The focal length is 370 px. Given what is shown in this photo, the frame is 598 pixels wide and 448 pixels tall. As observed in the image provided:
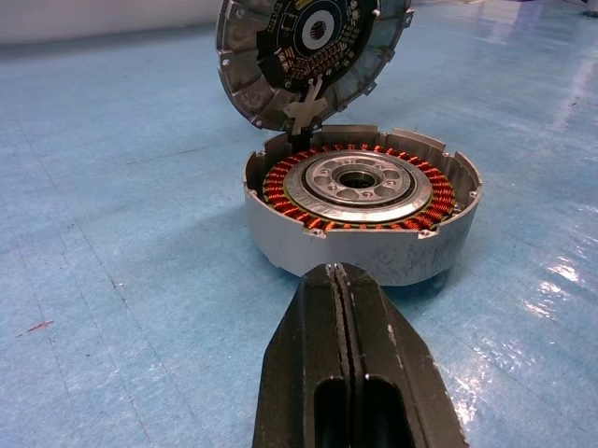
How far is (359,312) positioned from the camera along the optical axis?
0.075 metres

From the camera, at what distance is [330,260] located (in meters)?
0.115

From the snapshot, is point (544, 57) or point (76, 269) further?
point (544, 57)

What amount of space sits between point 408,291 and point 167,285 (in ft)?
0.299

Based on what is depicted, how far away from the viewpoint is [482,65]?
385 mm

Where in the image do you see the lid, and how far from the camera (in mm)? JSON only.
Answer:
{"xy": [308, 56], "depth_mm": 153}

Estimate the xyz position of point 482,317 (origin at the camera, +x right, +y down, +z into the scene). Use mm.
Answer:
(64, 32, 130)

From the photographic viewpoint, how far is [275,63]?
0.146 m

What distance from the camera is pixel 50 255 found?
0.151 metres

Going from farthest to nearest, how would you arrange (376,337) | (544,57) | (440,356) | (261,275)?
(544,57) → (261,275) → (440,356) → (376,337)

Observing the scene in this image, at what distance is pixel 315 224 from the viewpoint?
0.127 metres

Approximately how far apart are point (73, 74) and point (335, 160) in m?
0.321

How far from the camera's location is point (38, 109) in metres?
0.276

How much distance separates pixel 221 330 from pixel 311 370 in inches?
2.71

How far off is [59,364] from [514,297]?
158 millimetres

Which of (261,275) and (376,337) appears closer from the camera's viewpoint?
(376,337)

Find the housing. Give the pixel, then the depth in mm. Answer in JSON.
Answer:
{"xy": [363, 215], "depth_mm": 132}

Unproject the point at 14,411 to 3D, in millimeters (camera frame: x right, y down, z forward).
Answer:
(-80, 52, 102)

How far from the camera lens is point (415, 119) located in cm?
27.0
